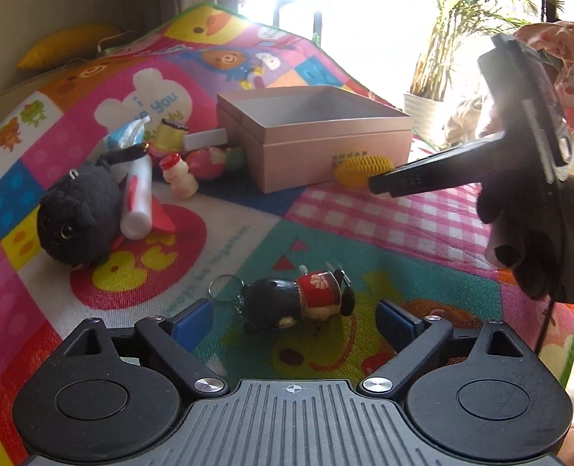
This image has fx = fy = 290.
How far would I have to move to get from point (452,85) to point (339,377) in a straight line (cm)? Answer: 174.2 centimetres.
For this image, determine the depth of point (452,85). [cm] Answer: 128.9 centimetres.
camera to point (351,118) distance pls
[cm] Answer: 42.0 centimetres.
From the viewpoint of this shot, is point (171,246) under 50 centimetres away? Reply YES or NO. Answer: YES.
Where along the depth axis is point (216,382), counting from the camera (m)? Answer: 0.064 metres.
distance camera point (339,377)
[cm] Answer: 13.8 centimetres.
